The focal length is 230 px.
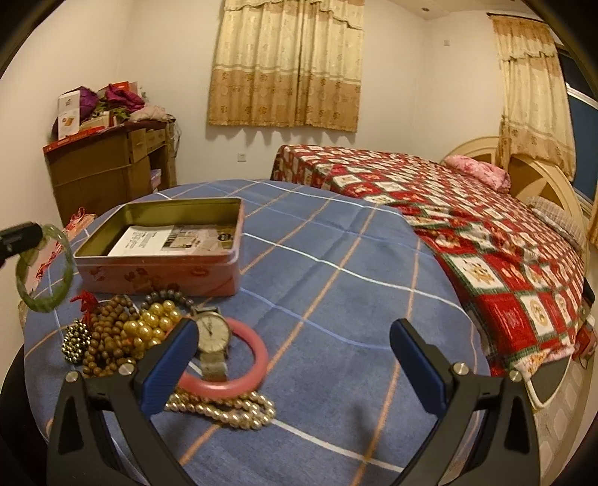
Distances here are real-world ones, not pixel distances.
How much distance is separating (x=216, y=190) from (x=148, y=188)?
41.92 inches

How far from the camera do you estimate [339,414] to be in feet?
0.389

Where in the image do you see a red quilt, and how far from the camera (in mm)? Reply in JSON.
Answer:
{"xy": [467, 224], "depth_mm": 396}

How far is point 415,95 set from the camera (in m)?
2.011

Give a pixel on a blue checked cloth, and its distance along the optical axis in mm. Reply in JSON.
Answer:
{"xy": [336, 280], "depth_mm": 246}

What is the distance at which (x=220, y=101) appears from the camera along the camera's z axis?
5.464 feet

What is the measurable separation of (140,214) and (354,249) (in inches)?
12.81

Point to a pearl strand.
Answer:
(224, 409)

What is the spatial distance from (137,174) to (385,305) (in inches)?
51.33

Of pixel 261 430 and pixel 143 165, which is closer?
pixel 261 430

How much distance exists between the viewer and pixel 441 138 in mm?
1952

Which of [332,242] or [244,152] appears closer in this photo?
[332,242]

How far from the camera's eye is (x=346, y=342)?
0.579 feet

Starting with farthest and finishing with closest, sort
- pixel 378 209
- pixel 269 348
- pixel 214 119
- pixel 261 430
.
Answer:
pixel 214 119
pixel 378 209
pixel 269 348
pixel 261 430

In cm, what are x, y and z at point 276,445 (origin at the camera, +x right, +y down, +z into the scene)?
(-0.9, 11.1, 9.9)

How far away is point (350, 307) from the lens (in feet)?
0.694

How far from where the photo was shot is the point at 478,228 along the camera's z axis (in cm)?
39.1

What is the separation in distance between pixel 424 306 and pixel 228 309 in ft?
0.637

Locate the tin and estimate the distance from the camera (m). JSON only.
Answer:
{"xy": [161, 279], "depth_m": 0.194}

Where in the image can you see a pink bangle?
(243, 378)

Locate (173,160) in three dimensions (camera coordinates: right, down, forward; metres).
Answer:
(-1.102, -0.880, 1.802)

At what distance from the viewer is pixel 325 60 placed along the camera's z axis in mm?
1608

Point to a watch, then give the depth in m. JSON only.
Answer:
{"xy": [213, 333], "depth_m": 0.158}
